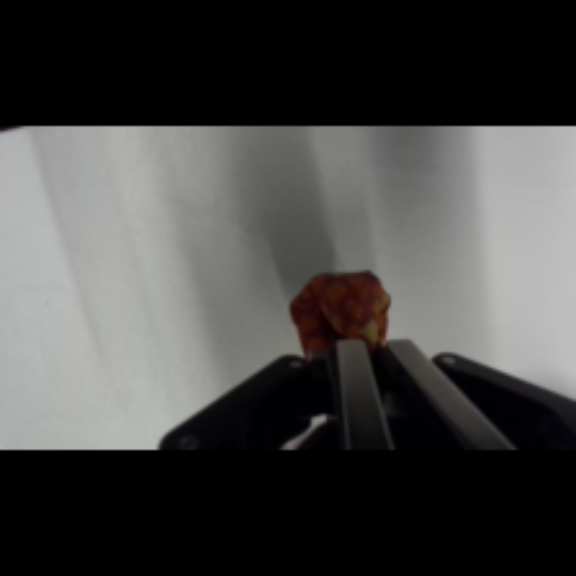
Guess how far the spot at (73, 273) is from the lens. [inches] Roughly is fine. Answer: Roughly 10 inches.
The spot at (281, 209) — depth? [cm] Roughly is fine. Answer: It's 25 centimetres away.
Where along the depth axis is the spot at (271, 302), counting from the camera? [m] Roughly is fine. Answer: Depth: 0.26 metres.
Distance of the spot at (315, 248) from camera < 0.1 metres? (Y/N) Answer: N
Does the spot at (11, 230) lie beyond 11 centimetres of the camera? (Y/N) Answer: Y
